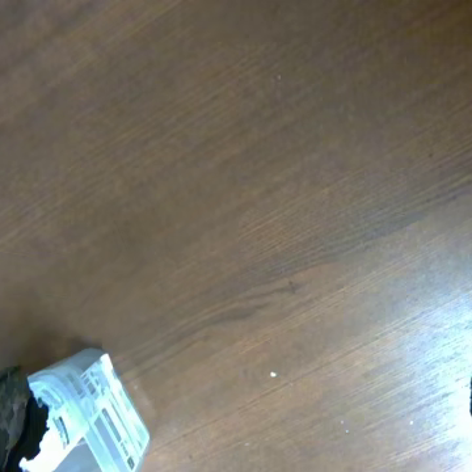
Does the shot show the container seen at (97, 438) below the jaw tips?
Yes.
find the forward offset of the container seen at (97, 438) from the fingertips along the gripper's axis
About 15.4 centimeters, forward only.
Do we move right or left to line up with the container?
That's left.
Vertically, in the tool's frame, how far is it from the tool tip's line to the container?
Go 20.1 centimeters down.
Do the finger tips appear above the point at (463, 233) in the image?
No.
